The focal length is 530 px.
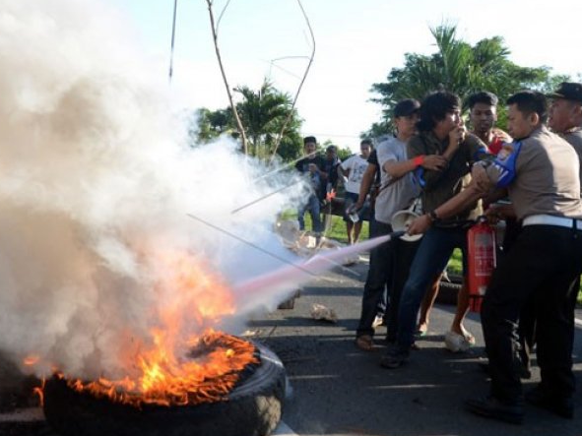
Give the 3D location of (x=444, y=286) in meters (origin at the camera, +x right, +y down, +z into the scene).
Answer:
(1.88, 0.84, 6.50)

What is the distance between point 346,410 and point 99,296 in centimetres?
176

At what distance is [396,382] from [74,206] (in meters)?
2.67

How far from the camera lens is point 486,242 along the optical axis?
409 cm

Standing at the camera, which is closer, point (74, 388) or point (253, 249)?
point (74, 388)

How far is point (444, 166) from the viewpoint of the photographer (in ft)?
13.7

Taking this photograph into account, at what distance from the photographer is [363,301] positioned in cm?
484

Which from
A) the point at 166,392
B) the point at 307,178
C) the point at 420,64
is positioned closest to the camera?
the point at 166,392

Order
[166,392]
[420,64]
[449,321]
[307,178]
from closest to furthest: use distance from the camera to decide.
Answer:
1. [166,392]
2. [449,321]
3. [307,178]
4. [420,64]

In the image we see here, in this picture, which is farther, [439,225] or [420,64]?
[420,64]

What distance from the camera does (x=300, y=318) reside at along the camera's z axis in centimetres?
569

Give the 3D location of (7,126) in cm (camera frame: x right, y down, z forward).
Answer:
(-159, -51, 292)

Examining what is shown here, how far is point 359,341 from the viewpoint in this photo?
4782mm

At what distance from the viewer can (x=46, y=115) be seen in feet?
9.48

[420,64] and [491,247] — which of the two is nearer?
[491,247]

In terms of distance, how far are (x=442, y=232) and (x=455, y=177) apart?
0.45 m

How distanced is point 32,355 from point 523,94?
3.55 metres

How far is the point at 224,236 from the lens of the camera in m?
3.71

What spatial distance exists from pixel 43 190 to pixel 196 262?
988 mm

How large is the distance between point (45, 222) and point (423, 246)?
280 cm

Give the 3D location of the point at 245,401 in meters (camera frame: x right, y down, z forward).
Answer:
(-0.24, 0.99, 2.85)

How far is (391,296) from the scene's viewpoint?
4.96 metres

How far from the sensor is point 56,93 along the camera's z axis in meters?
2.86
